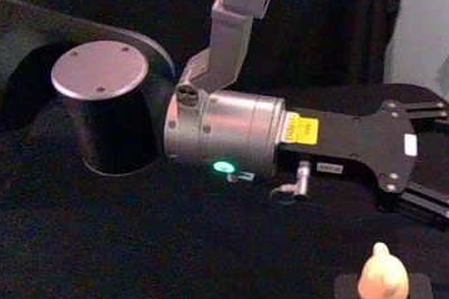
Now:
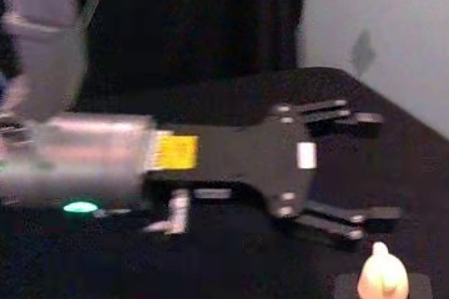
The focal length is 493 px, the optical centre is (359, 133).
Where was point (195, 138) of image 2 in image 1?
[316, 121]
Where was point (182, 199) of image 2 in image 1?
[306, 169]
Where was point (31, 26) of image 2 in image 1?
[227, 13]
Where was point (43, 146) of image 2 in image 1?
[206, 113]
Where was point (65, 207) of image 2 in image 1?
[214, 164]
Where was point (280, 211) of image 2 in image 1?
[387, 187]
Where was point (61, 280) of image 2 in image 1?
[186, 234]
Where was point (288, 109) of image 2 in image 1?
[396, 105]
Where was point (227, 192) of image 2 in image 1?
[340, 168]
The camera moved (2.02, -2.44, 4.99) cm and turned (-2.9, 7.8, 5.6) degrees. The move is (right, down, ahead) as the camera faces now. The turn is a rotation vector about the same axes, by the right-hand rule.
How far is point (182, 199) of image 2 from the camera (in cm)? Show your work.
Match in image 1: (306, 169)
Lens distortion: small
Corrected for the turn = (306, 169) rotated by (2.9, -7.8, -5.6) degrees = (240, 153)
Disparity in x = 240 - 182 = 58 px
Pixels from centre = 240 - 359 = -119 px
Depth = (focal length * move right - pixels from centre * move ahead) / disparity = (493 * 2.02 - (-119) * 4.99) / 58 = (995.86 - (-593.81)) / 58 = 1589.67 / 58 = 27.4 cm
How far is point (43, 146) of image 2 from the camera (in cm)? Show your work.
Match in image 1: (206, 113)
Lens distortion: small
Corrected for the turn = (206, 113) rotated by (2.9, -7.8, -5.6) degrees = (126, 105)
Disparity in x = 126 - 43 = 83 px
Pixels from centre = 126 - 359 = -233 px
Depth = (focal length * move right - pixels from centre * move ahead) / disparity = (493 * 2.02 - (-233) * 4.99) / 83 = (995.86 - (-1162.67)) / 83 = 2158.53 / 83 = 26.0 cm
